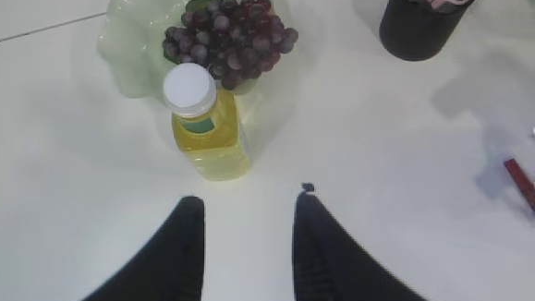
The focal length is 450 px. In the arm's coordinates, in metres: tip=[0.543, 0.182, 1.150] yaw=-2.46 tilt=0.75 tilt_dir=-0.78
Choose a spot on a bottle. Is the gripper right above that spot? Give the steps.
Bottle: pixel (207, 127)
Where the gripper would land: (281, 277)
Error right in the image ≈ -0.057 m
Error up in the image ≈ 0.117 m
Image right, in the arm's axes = (cos(yaw), sin(yaw)) = (cos(-2.46), sin(-2.46)) = (-0.777, -0.630)
Image up, in the arm's axes = (-sin(yaw), cos(yaw)) = (0.630, -0.777)
Move = error right · image right + error up · image up = -0.057 · (-0.777, -0.630) + 0.117 · (0.630, -0.777) = (0.118, -0.055) m
New position = tip + move = (0.543, 0.182) + (0.118, -0.055) = (0.661, 0.127) m
Length of the move = √(0.118² + (-0.055)²) = 0.130 m
Lined up (within 0.02 m)? 0.130 ≥ 0.02, so no
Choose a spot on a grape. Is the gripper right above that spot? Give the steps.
Grape: pixel (222, 25)
Where the gripper would land: (281, 277)
Error right in the image ≈ -0.058 m
Error up in the image ≈ 0.265 m
Image right, in the arm's axes = (cos(yaw), sin(yaw)) = (cos(-2.46), sin(-2.46)) = (-0.777, -0.630)
Image up, in the arm's axes = (-sin(yaw), cos(yaw)) = (0.630, -0.777)
Move = error right · image right + error up · image up = -0.058 · (-0.777, -0.630) + 0.265 · (0.630, -0.777) = (0.212, -0.169) m
New position = tip + move = (0.543, 0.182) + (0.212, -0.169) = (0.755, 0.013) m
Length of the move = √(0.212² + (-0.169)²) = 0.271 m
Lined up (within 0.02 m)? 0.271 ≥ 0.02, so no
